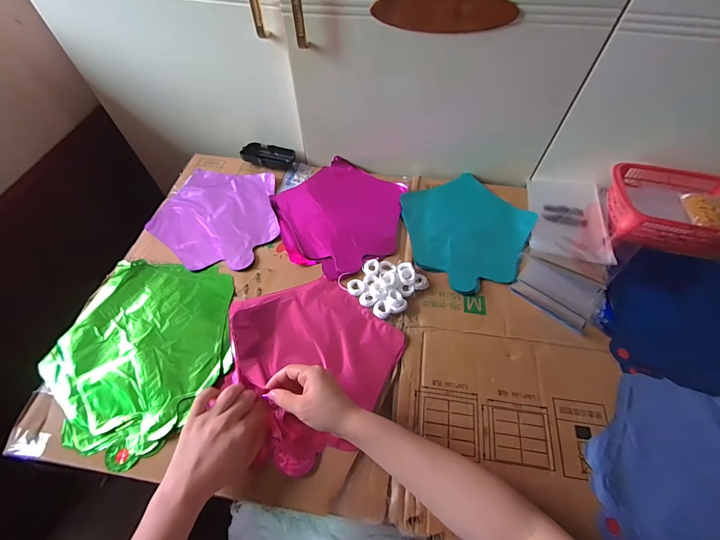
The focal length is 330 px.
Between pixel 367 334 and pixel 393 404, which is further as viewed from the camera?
pixel 367 334

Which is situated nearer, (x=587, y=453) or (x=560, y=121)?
(x=587, y=453)

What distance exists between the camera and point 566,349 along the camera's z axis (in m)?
0.495

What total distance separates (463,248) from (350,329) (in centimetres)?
24.2

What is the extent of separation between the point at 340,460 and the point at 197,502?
6.25 inches

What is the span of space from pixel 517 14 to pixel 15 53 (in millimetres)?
985

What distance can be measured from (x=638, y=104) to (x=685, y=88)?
4.22 inches

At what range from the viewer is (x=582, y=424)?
17.58 inches

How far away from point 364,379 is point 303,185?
0.407 m

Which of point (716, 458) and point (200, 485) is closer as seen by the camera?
point (200, 485)

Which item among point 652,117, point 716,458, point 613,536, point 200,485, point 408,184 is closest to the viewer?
point 200,485

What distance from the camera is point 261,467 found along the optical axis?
0.403m

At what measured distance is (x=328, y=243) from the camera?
58.9 centimetres

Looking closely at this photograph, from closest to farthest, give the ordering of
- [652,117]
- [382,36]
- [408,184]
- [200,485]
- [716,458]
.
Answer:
[200,485] → [716,458] → [382,36] → [408,184] → [652,117]

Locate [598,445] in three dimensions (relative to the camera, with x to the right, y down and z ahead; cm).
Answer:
(30.8, 22.6, 43.2)

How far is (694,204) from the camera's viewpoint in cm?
59.3

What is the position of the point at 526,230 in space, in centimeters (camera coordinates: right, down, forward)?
(30.1, -7.2, 60.4)

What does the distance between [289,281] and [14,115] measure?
2.544 ft

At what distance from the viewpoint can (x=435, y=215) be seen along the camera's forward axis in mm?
626

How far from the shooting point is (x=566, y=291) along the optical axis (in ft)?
1.730

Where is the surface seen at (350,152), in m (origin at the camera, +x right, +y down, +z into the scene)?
(-0.020, -0.244, 0.697)

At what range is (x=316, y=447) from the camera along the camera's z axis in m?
0.414

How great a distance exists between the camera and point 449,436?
432 millimetres
